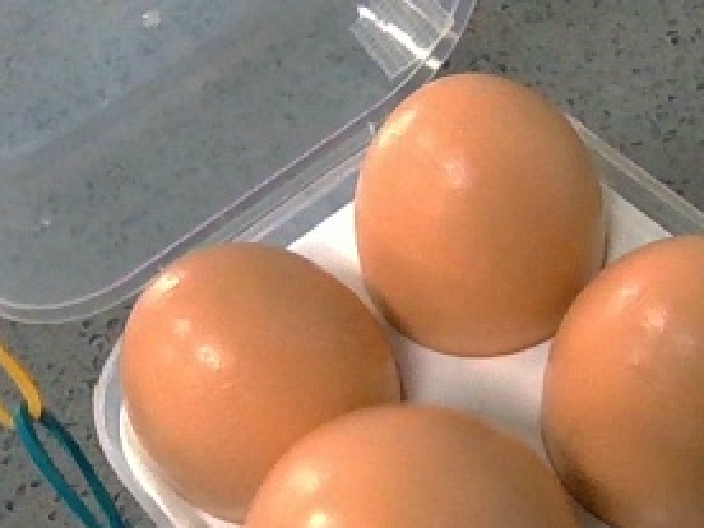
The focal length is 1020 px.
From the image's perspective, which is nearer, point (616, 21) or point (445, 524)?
point (445, 524)

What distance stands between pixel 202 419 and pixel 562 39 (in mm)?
158

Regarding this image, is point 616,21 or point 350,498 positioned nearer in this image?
point 350,498

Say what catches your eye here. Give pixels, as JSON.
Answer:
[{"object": "lid", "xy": [141, 3]}]

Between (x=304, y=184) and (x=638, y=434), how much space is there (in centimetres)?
8.4

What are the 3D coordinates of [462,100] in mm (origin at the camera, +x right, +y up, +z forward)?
(18, 26, 166)

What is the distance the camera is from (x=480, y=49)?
10.35 inches

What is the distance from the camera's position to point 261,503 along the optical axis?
0.128 metres

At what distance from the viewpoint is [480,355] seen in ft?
0.555

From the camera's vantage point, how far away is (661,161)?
0.759ft

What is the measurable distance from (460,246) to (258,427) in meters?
0.043

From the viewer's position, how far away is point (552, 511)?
12.4 cm

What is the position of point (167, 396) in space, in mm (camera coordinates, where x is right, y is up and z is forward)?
(-27, -19, 146)

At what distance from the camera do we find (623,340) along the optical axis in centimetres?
13.7

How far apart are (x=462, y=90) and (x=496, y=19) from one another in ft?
0.356

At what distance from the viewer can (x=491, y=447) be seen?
12.5 cm

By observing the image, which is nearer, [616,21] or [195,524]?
[195,524]

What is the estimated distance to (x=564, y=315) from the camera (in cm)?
16.6
